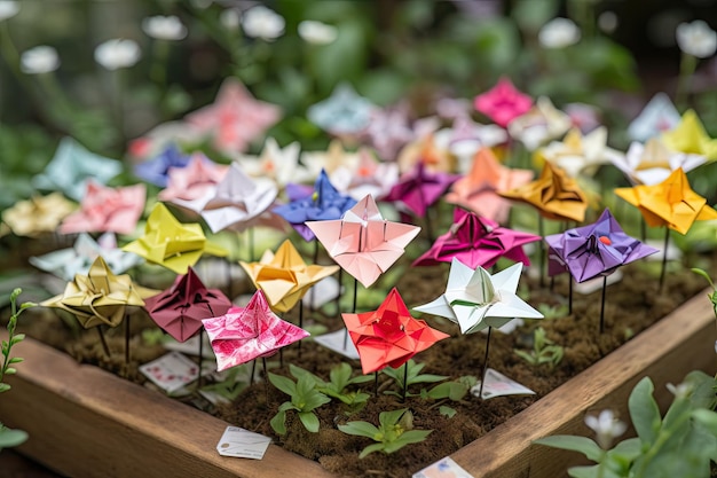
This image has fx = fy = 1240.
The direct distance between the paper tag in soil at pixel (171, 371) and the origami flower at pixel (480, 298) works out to 21.6 cm.
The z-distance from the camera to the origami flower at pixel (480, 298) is 71.3 cm.
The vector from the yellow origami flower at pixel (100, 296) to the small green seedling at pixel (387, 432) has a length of 19.5 cm.
